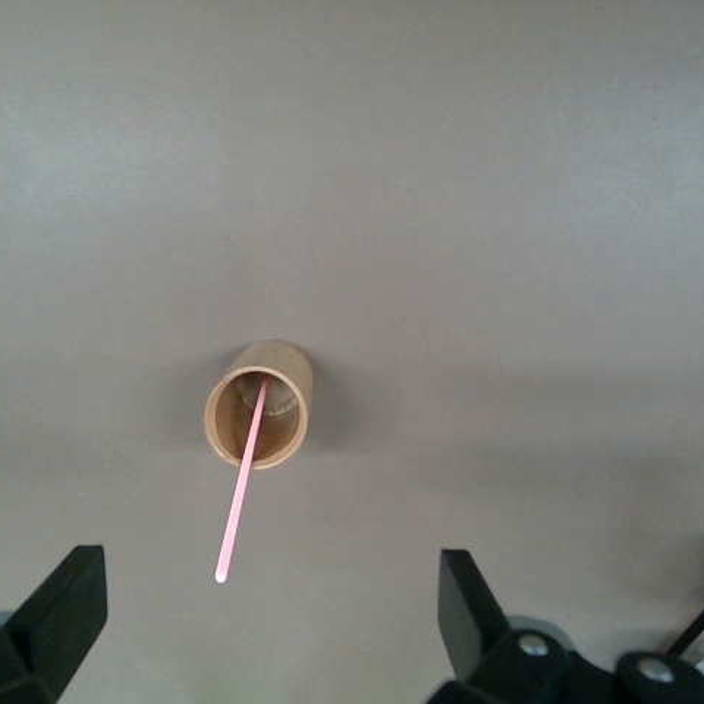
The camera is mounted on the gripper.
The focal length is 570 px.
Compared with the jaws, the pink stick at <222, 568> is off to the left.
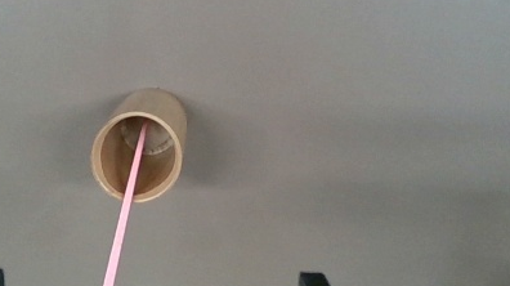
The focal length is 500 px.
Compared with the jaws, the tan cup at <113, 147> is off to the left.
